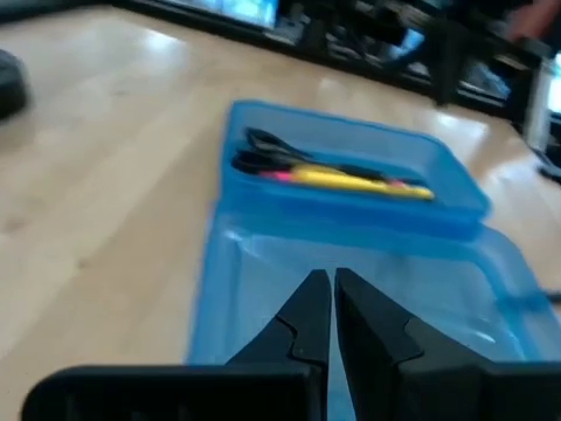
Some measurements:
between point [367, 295] and point [501, 359] which is further from camera Answer: Point [501, 359]
between point [47, 230] and point [137, 313] which is further from camera Answer: Point [47, 230]
between point [539, 78] and point [555, 336] which is further from camera Answer: Point [539, 78]
Checking: how far is point [7, 285] from my camera right now (centimetres)? Answer: About 21.3 cm
